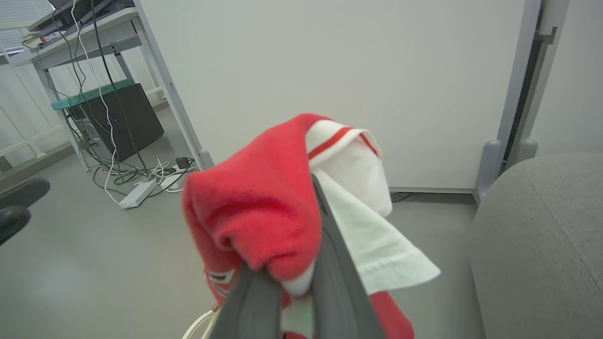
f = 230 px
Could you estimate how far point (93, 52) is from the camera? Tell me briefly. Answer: Roughly 103.5 cm.
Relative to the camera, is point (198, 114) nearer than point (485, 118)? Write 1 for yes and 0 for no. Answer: 0
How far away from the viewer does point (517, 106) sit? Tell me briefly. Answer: Approximately 54.6 cm.
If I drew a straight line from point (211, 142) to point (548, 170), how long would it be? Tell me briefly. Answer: It's about 92.7 cm.
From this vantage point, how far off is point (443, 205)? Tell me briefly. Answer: Depth: 76.2 cm.
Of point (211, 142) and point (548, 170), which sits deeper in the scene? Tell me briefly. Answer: Point (211, 142), it's more distant.
